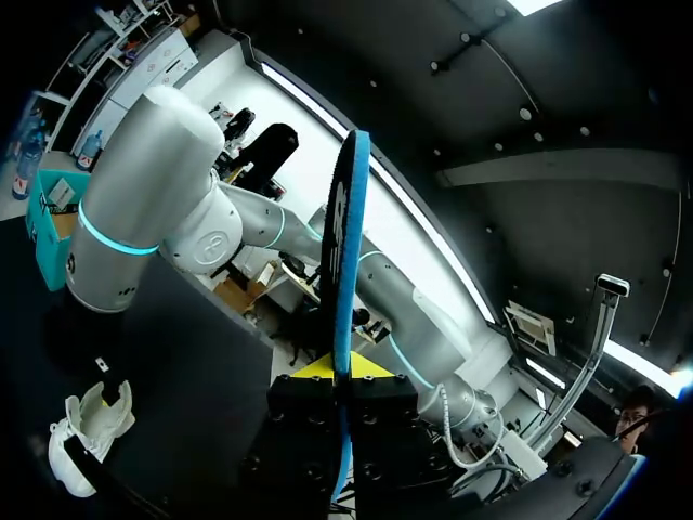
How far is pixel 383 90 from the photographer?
252.9 cm

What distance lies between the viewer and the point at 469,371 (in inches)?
158.38

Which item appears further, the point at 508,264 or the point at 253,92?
the point at 508,264

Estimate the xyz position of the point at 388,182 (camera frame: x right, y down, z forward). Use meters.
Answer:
(0.626, -1.194, 3.095)

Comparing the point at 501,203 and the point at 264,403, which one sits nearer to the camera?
the point at 264,403

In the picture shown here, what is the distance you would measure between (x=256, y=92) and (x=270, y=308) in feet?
11.029

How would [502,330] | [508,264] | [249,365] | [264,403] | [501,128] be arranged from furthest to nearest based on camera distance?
[502,330] > [508,264] > [501,128] > [249,365] > [264,403]

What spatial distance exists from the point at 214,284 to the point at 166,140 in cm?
297.6

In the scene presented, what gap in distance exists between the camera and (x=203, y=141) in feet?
0.390

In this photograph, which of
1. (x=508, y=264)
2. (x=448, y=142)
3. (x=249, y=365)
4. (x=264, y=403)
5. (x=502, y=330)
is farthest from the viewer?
(x=502, y=330)

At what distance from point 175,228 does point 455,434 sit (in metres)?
0.636

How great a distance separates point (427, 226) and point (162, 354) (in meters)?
3.458

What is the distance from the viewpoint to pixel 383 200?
132.46 inches

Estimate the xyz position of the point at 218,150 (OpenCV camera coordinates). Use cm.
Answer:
(-10.0, -9.1, 14.4)

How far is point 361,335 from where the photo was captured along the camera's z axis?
10.085ft

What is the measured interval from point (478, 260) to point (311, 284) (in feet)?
9.312

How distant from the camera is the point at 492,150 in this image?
1.779 m

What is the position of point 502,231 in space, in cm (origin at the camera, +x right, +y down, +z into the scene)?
(244.6, -53.2, 289.5)

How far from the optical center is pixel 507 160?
1520 mm

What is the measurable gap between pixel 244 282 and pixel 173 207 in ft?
9.830

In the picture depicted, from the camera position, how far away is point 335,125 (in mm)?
2704

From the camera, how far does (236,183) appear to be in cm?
247.0

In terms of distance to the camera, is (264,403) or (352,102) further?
(352,102)
